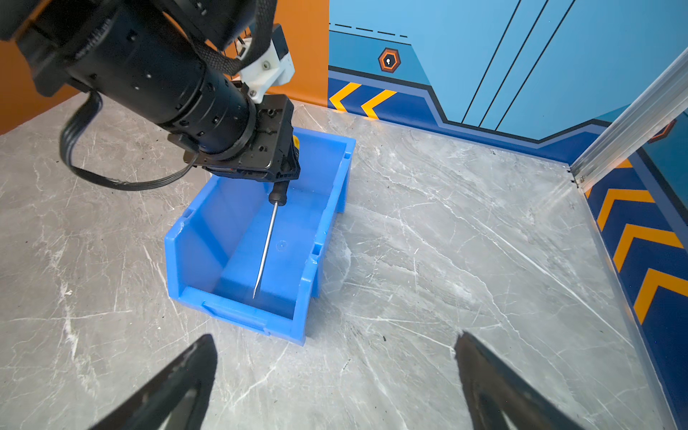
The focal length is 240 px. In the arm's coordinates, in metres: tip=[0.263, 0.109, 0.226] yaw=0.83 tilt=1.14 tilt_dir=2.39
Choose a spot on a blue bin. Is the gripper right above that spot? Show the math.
Blue bin: pixel (216, 238)
Where the gripper would land: (328, 389)
Error right in the image ≈ -0.142 m
Error up in the image ≈ 0.144 m
Image right, in the arm's axes = (cos(yaw), sin(yaw)) = (cos(0.83), sin(0.83)) = (0.675, 0.738)
Image up, in the arm's axes = (-sin(yaw), cos(yaw)) = (-0.738, 0.675)
Move = error right × image right + error up × image up = -0.142 × (0.675, 0.738) + 0.144 × (-0.738, 0.675) = (-0.202, -0.008) m
New position = tip + move = (0.263, 0.109) + (-0.202, -0.008) = (0.061, 0.101) m
Distance to move = √((-0.202)² + (-0.008)²) = 0.202 m
Lined up (within 0.02 m)? 0.202 ≥ 0.02, so no
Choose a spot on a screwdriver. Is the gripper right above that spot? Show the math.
Screwdriver: pixel (278, 196)
Where the gripper would land: (328, 389)
Error right in the image ≈ -0.061 m
Error up in the image ≈ 0.168 m
Image right, in the arm's axes = (cos(yaw), sin(yaw)) = (cos(0.83), sin(0.83)) = (0.675, 0.738)
Image up, in the arm's axes = (-sin(yaw), cos(yaw)) = (-0.738, 0.675)
Move = error right × image right + error up × image up = -0.061 × (0.675, 0.738) + 0.168 × (-0.738, 0.675) = (-0.165, 0.068) m
New position = tip + move = (0.263, 0.109) + (-0.165, 0.068) = (0.098, 0.177) m
Distance to move = √((-0.165)² + 0.068²) = 0.178 m
Lined up (within 0.02 m)? 0.178 ≥ 0.02, so no
